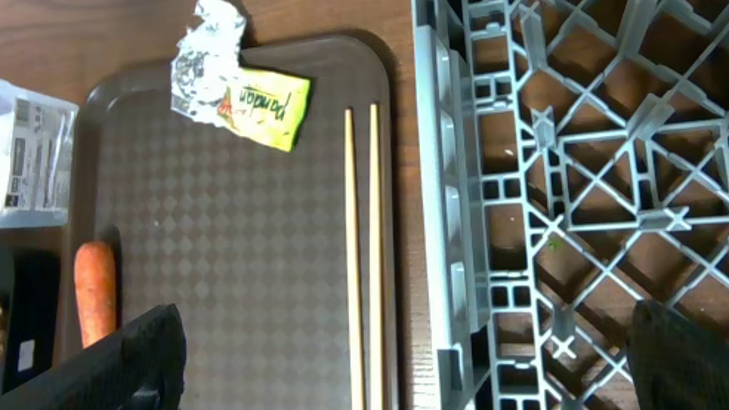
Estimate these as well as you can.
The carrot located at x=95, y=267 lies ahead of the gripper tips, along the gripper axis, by 24.5 centimeters.
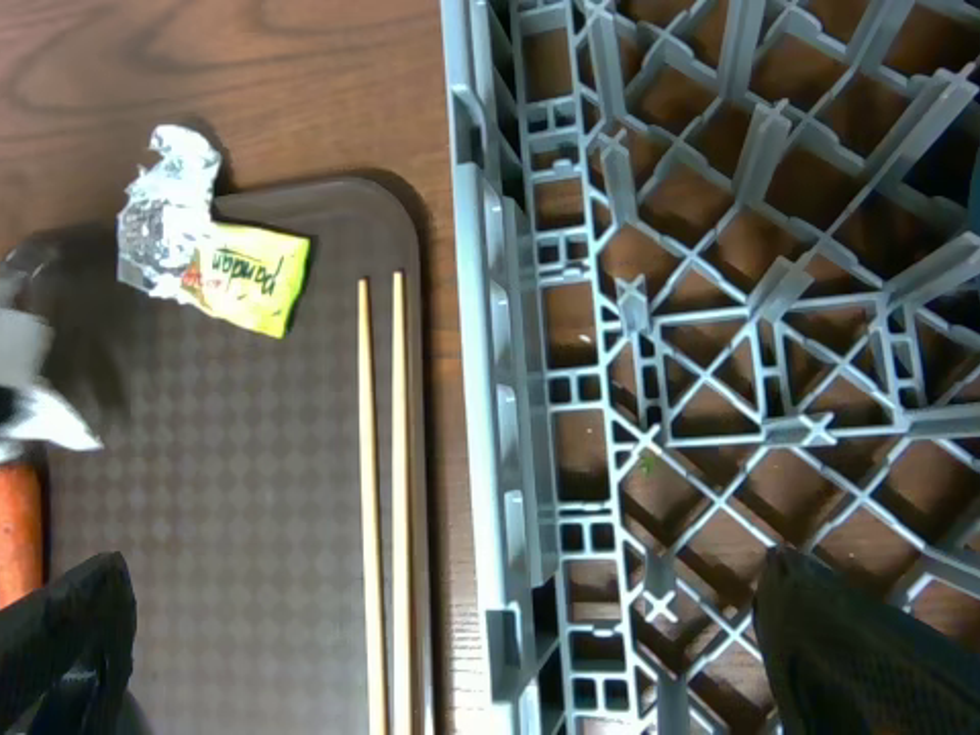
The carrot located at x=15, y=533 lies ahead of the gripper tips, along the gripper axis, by 23.5 centimeters.
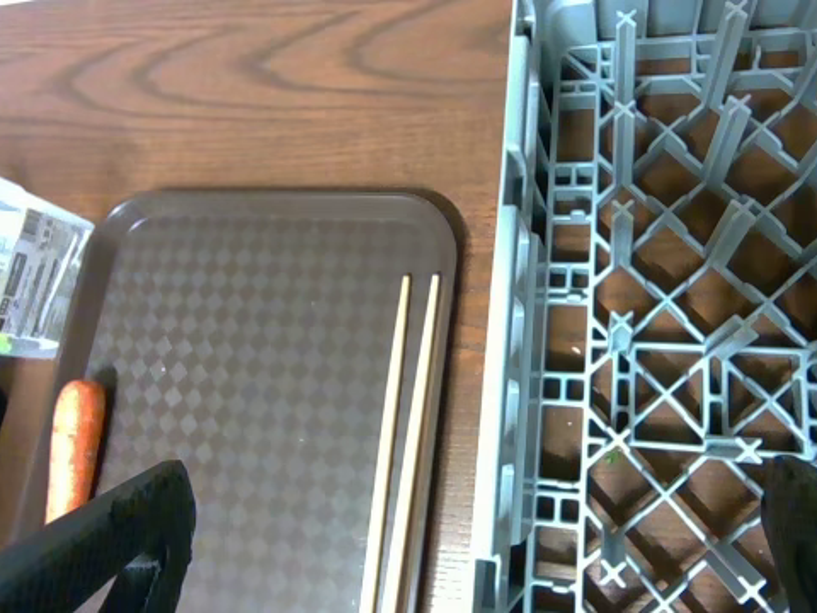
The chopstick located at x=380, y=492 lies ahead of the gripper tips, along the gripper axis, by 19.1 centimeters.
